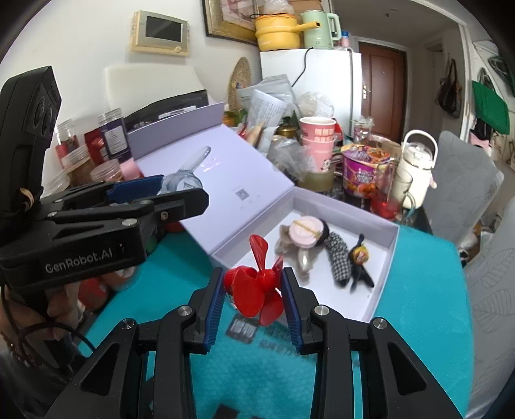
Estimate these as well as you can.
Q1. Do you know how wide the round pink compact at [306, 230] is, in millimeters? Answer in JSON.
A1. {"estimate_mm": 48}

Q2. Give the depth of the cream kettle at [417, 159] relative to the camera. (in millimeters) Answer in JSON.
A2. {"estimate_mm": 314}

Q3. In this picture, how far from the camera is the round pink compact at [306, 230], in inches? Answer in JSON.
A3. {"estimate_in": 11.5}

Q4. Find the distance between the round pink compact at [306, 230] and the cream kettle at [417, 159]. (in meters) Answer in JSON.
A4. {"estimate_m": 0.325}

